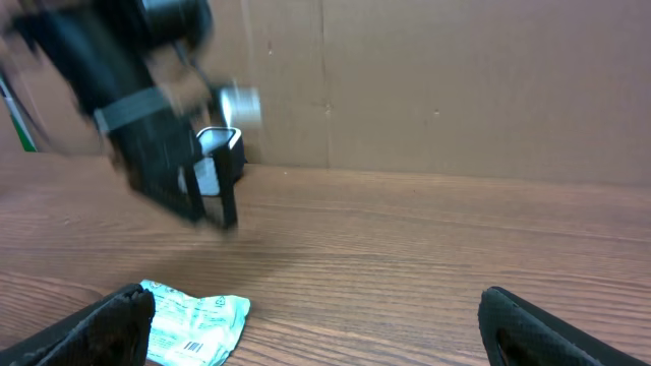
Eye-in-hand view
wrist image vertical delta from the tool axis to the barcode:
6.8 in down
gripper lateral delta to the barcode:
4.4 in to the left
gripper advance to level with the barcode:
4.9 in
